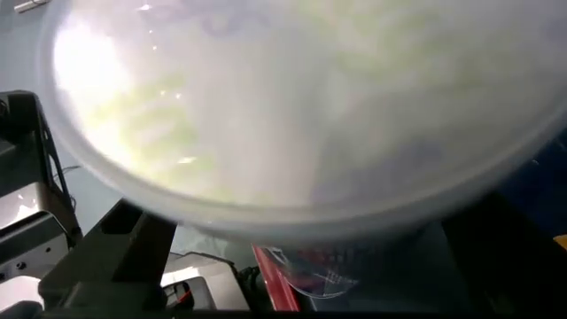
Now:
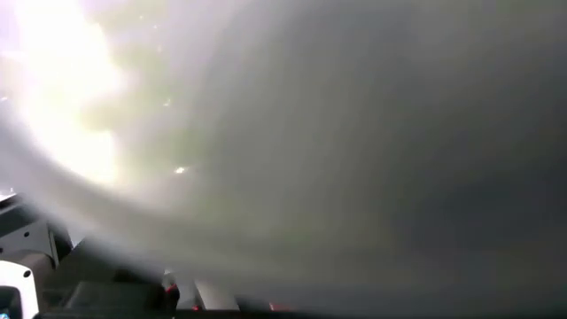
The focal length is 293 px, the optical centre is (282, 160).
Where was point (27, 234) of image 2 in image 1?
[48, 249]
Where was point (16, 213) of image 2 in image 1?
[38, 229]
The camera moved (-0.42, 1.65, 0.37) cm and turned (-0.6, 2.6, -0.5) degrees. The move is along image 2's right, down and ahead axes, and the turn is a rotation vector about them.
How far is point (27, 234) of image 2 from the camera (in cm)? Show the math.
Match in image 1: (48, 249)
Lens distortion: small
Without the rotation = (48, 249) rotated by (0.6, -2.6, 0.5) degrees = (25, 247)
Parallax in y = 247 - 234 = 13 px
Pixels from centre = 247 - 160 = 87 px
Depth = (focal length * move down - pixels from centre * move ahead) / parallax = (293 * 1.65 - 87 * 0.37) / 13 = (483.45 - 32.19) / 13 = 451.26 / 13 = 34.7 cm
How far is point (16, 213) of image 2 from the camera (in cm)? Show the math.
Match in image 1: (38, 229)
Lens distortion: small
Without the rotation = (38, 229) rotated by (0.6, -2.6, 0.5) degrees = (15, 226)
Parallax in y = 226 - 213 = 13 px
Pixels from centre = 226 - 160 = 66 px
Depth = (focal length * move down - pixels from centre * move ahead) / parallax = (293 * 1.65 - 66 * 0.37) / 13 = (483.45 - 24.42) / 13 = 459.03 / 13 = 35.3 cm
